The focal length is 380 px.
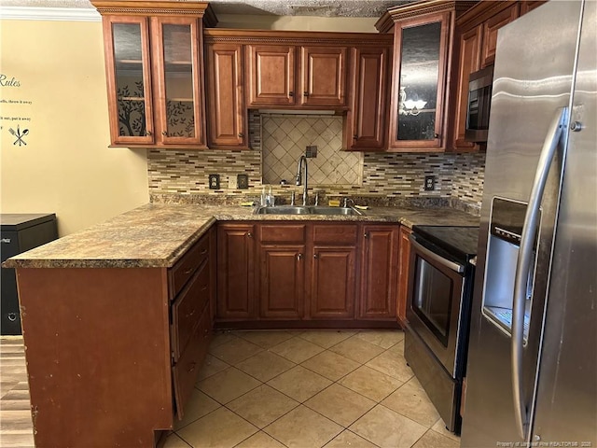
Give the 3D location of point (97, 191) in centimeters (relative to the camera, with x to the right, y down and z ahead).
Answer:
(-167, -27, 319)

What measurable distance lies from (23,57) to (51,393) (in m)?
2.65

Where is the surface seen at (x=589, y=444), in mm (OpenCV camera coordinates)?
(684, 520, 906)

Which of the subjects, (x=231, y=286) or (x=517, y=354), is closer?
(x=517, y=354)

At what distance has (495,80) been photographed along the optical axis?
4.09 feet

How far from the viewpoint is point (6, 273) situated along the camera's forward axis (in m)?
2.80

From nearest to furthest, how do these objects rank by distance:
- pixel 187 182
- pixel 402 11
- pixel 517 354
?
pixel 517 354 < pixel 402 11 < pixel 187 182

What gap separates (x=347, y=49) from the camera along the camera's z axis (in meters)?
2.85

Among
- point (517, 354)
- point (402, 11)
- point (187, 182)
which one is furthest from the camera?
point (187, 182)

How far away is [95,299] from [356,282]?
1821mm

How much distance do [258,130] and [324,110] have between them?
576 mm

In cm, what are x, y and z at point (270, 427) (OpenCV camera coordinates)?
(-14, 100, 190)

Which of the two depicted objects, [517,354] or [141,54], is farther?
[141,54]

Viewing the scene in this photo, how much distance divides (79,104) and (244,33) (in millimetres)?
1444

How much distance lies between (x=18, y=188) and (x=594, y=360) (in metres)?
3.74

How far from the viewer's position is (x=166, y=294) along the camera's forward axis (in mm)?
1608

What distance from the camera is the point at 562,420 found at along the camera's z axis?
0.97m

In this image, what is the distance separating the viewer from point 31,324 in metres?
1.56

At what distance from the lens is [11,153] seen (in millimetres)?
3062

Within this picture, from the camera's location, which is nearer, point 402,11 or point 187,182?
point 402,11

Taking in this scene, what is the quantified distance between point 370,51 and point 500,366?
7.81 ft

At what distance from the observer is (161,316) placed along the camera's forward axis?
1620 millimetres

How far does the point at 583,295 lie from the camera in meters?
0.91
